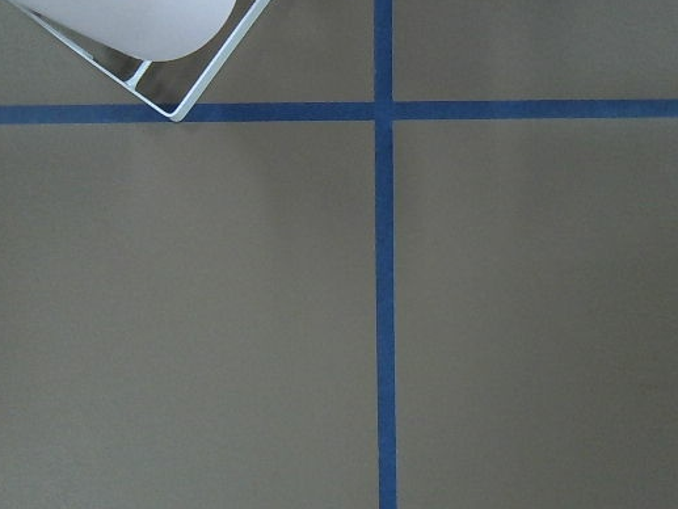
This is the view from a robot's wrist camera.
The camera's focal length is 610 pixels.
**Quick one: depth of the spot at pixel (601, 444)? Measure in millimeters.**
It's roughly 341 mm from the lens.

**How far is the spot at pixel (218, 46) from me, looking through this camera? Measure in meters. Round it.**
Approximately 0.33 m.

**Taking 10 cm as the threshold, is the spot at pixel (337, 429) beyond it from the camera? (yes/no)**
Yes

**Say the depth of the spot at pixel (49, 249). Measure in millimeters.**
340 mm.

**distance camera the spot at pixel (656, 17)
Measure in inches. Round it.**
Maybe 13 in.

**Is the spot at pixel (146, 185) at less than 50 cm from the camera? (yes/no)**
Yes

